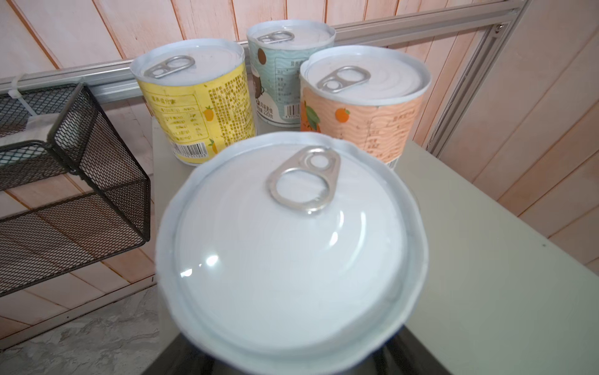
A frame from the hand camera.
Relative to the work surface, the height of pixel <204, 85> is 5.8 centimeters.
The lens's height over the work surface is 11.3 centimeters.
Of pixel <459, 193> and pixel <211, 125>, pixel <459, 193> is lower.
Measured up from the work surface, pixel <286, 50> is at 6.0 centimeters.
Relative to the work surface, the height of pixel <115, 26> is 5.3 centimeters.
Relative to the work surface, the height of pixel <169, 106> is 4.8 centimeters.
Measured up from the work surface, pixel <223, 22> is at 4.3 centimeters.
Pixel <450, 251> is 0.0 centimeters above the work surface.
